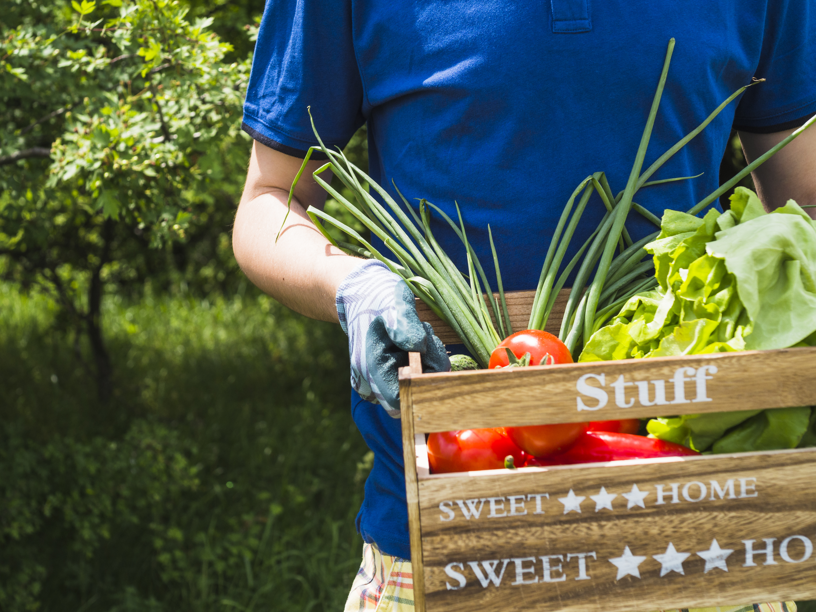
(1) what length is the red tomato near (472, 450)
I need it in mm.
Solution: 91
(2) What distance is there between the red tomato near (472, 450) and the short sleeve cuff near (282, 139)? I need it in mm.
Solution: 487
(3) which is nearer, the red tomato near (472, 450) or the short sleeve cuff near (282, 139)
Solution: red tomato
